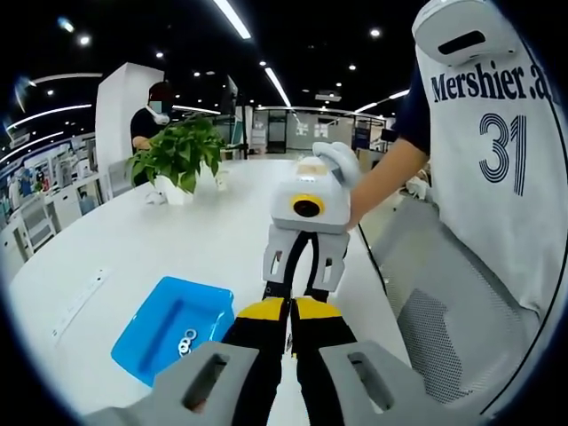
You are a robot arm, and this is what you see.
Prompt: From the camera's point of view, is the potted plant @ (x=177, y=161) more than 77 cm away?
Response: No

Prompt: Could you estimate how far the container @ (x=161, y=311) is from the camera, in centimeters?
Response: 20.7 cm

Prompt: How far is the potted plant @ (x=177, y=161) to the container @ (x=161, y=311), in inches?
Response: 19.2 in

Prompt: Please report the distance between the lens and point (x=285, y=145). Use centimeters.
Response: 553.7 cm

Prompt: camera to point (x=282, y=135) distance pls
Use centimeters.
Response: 546.3 cm

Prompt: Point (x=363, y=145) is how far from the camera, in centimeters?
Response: 541.5 cm

